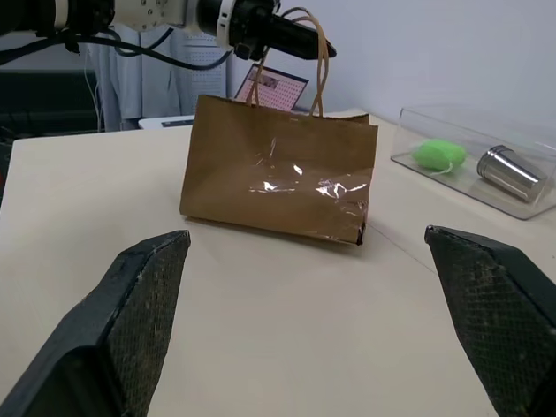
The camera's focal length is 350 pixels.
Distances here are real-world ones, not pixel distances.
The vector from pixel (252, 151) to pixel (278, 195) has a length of 6 cm.
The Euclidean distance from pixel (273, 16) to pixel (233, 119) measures 11 cm.
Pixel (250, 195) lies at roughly 39 cm from the camera.
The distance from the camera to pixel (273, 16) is 33 cm.
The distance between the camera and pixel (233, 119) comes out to 39 cm.
